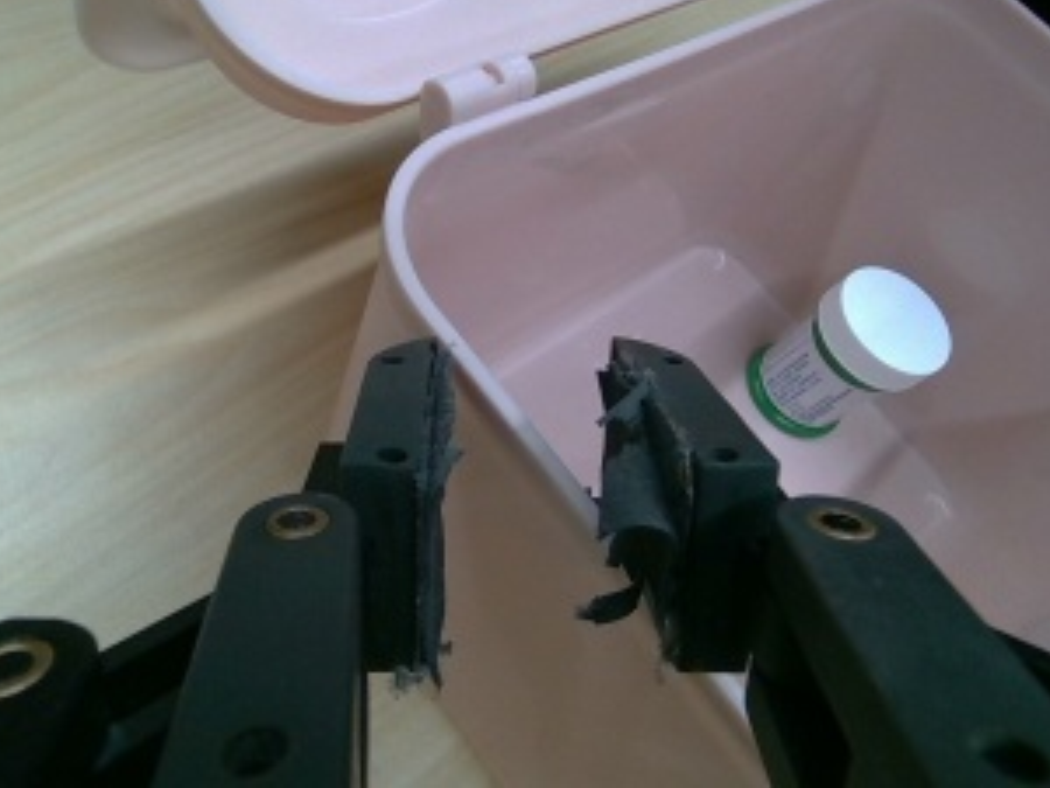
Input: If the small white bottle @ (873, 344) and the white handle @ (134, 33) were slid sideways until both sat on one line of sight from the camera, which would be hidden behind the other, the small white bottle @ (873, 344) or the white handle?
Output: The small white bottle
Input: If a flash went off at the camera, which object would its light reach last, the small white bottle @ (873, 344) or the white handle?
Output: The small white bottle
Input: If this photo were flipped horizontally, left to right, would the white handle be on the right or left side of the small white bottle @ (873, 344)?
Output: Right
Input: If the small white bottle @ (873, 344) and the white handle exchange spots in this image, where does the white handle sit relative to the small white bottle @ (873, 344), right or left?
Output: Right
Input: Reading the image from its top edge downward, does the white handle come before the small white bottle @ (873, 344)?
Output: Yes
